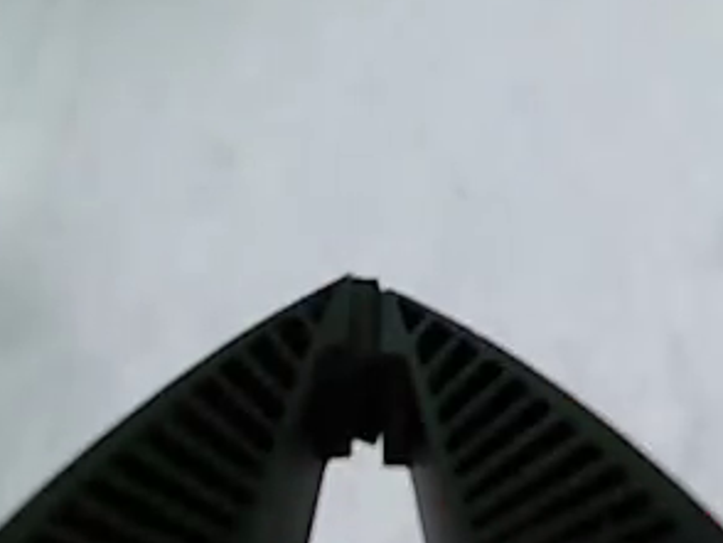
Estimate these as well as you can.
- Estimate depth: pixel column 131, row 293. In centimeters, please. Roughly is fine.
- 19 centimeters
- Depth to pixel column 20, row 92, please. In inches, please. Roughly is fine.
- 7 inches
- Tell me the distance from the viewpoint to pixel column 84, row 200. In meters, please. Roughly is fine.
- 0.18 meters
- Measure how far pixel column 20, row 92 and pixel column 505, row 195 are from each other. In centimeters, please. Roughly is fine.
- 8 centimeters
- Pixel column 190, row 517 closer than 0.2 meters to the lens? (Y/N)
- Y
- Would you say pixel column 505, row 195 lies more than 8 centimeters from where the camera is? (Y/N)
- Y
